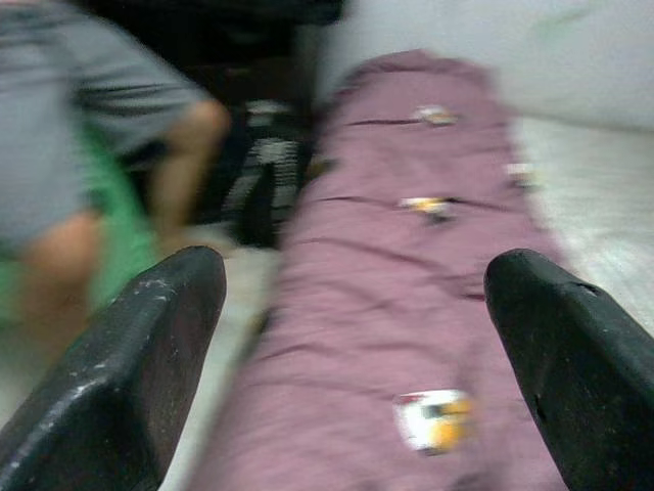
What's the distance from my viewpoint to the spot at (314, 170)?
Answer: 98.5 cm.
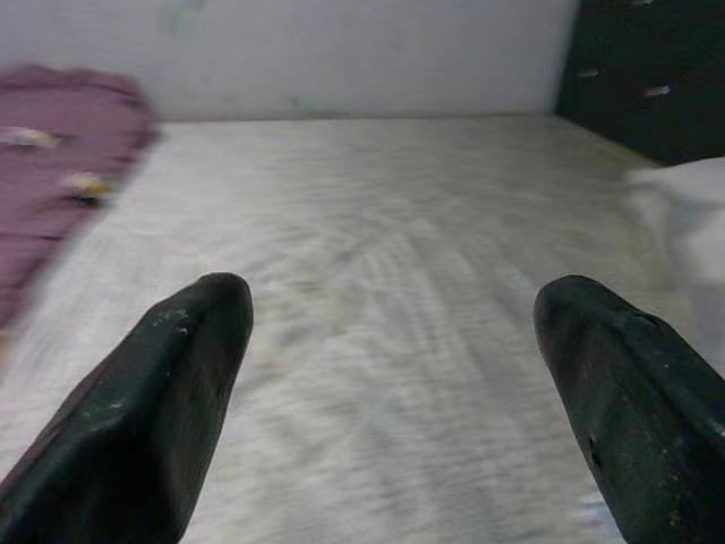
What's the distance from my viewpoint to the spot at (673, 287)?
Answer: 65.3 cm.
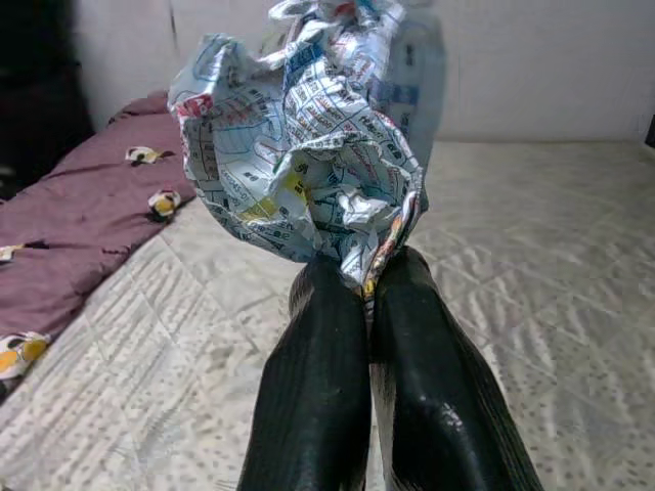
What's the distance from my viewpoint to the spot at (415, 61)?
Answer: 9.9 cm.
